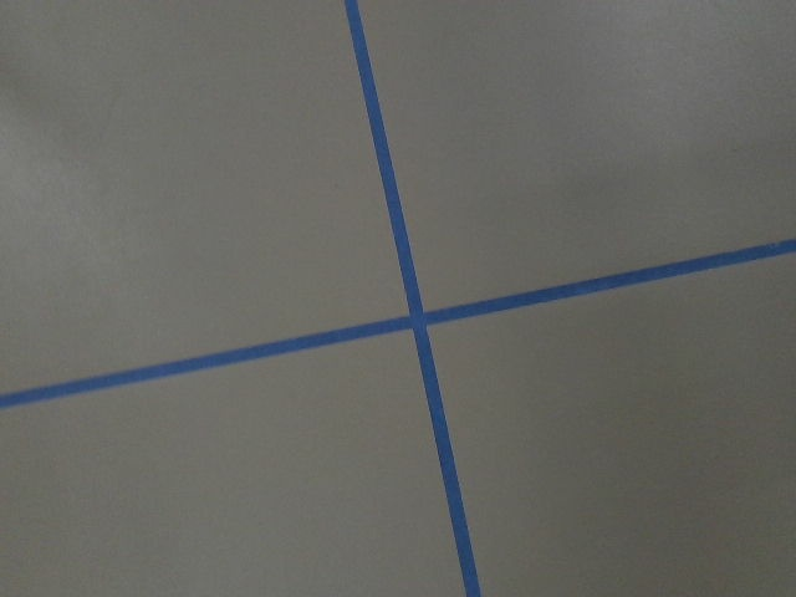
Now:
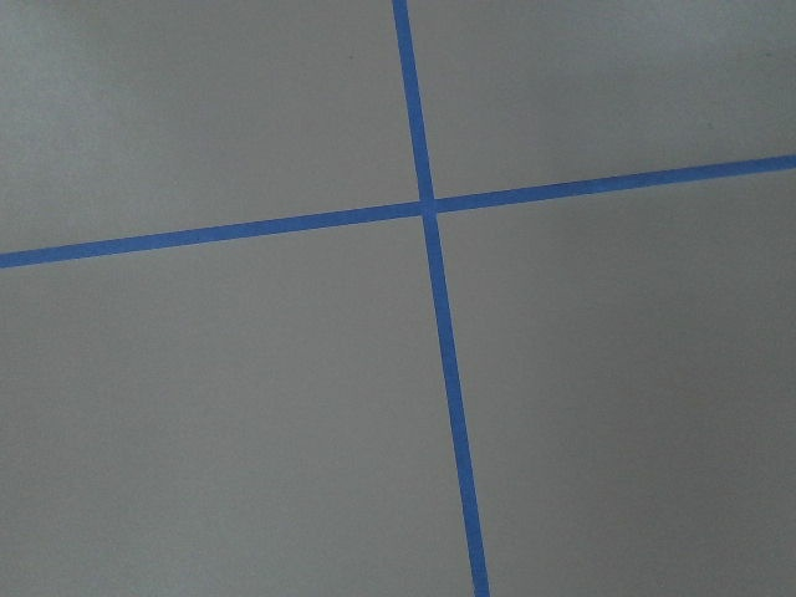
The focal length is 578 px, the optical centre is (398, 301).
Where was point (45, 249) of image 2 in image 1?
[59, 385]
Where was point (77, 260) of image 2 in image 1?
[90, 394]
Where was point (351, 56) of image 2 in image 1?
[337, 183]
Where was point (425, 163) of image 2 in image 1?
[413, 279]
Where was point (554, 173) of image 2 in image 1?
[536, 280]
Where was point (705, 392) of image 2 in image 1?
[702, 485]
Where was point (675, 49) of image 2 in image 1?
[643, 153]
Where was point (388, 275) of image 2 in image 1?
[384, 389]
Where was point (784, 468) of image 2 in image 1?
[787, 557]
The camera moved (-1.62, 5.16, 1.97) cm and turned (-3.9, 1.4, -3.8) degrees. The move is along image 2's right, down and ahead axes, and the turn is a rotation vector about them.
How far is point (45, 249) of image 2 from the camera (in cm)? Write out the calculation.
In image 1: (59, 385)
Lens distortion: small
Corrected for the turn = (59, 385) rotated by (3.9, -1.4, 3.8) degrees = (38, 323)
Shift in y = 323 − 249 = 74 px
Pixels from centre = 323 − 301 = 22 px
Depth = (focal length × move down − pixels from centre × move ahead) ÷ shift = (578 × 5.16 − 22 × 1.97) ÷ 74 = (2982.48 − 43.34) ÷ 74 = 2939.14 ÷ 74 = 39.7 cm
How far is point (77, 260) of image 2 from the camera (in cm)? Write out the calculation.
In image 1: (90, 394)
Lens distortion: small
Corrected for the turn = (90, 394) rotated by (3.9, -1.4, 3.8) degrees = (70, 334)
Shift in y = 334 − 260 = 74 px
Pixels from centre = 334 − 301 = 33 px
Depth = (focal length × move down − pixels from centre × move ahead) ÷ shift = (578 × 5.16 − 33 × 1.97) ÷ 74 = (2982.48 − 65.01) ÷ 74 = 2917.47 ÷ 74 = 39.4 cm
